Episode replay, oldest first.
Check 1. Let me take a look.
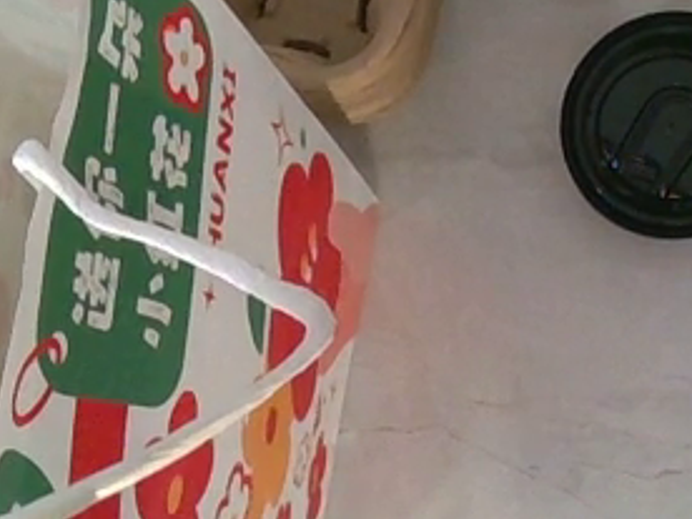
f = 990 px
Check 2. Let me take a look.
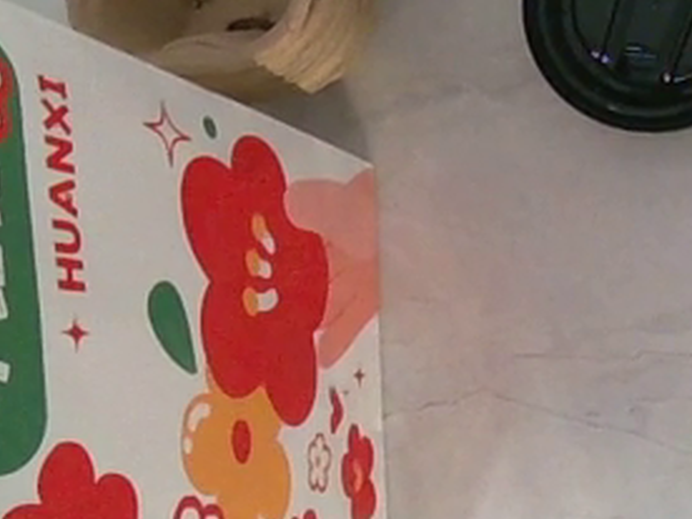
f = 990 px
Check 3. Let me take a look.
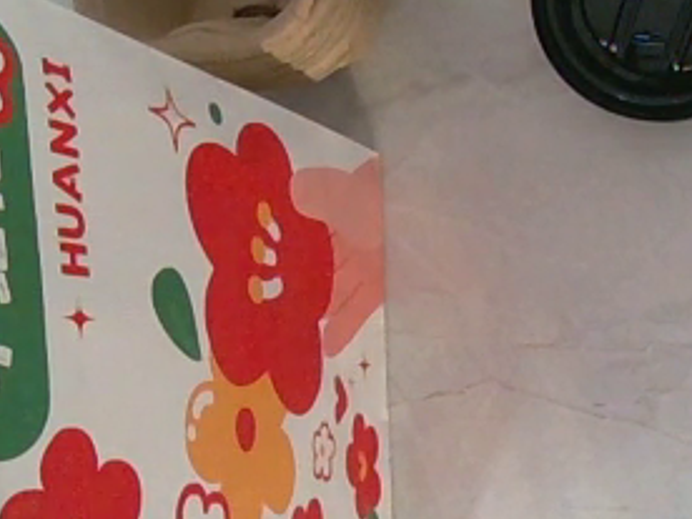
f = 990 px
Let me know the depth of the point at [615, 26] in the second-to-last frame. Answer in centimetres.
~34.4 cm
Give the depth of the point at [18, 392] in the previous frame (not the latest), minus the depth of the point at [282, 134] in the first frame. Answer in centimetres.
-8.9 cm
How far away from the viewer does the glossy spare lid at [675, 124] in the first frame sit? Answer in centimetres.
~39.2 cm
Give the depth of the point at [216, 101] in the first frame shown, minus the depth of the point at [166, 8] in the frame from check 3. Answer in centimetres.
-13.8 cm
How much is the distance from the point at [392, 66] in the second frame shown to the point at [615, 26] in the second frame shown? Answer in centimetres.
~10.2 cm
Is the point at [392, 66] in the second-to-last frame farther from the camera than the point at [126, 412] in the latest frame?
yes
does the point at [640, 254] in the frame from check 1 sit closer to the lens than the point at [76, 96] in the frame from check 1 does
no
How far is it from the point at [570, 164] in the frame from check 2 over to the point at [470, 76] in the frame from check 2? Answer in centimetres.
~5.7 cm
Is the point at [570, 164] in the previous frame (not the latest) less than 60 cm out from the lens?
yes
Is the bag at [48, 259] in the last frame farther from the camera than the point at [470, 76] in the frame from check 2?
no
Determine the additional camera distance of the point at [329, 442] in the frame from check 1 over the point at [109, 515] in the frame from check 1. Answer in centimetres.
~20.5 cm
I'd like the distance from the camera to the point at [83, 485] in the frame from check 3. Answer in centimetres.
~21.8 cm
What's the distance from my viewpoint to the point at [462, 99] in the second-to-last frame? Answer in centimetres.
~39.6 cm
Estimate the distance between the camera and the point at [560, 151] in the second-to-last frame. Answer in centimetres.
~37.6 cm
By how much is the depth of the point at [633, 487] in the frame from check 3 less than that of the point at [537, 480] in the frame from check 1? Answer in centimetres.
5.3 cm
